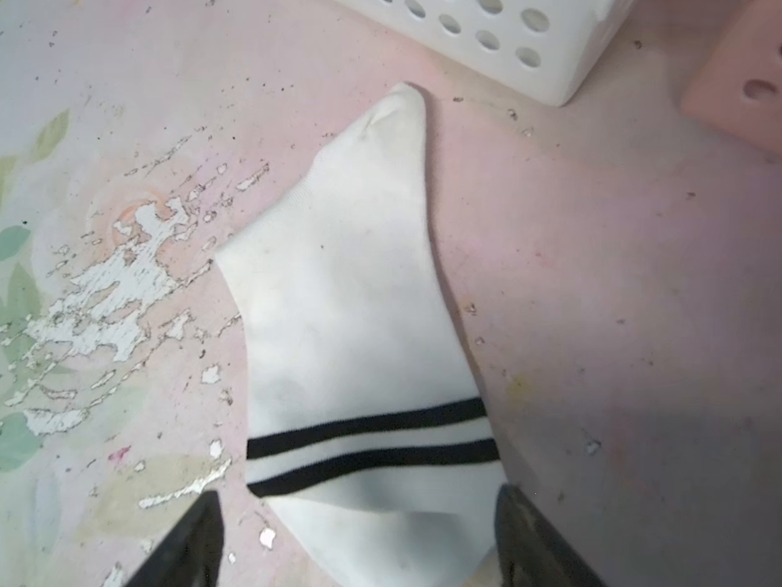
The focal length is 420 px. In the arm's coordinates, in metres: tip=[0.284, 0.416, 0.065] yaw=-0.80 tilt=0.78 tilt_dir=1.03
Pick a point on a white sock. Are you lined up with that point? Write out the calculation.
White sock: pixel (373, 458)
Where the gripper would land if it went straight down: (384, 470)
Gap right in the image: about -0.004 m
Gap up in the image: about 0.003 m
Image right, in the arm's axes = (cos(yaw), sin(yaw)) = (cos(-0.80), sin(-0.80)) = (0.697, -0.717)
Image up, in the arm's axes = (-sin(yaw), cos(yaw)) = (0.717, 0.697)
Move = gap right * image right + gap up * image up = -0.004 * (0.697, -0.717) + 0.003 * (0.717, 0.697) = (-0.001, 0.005) m
New position = tip + move = (0.284, 0.416) + (-0.001, 0.005) = (0.283, 0.421) m
Distance to move = sqrt((-0.001)^2 + 0.005^2) = 0.005 m
Lined up (within 0.02 m)? 0.005 < 0.02, so yes
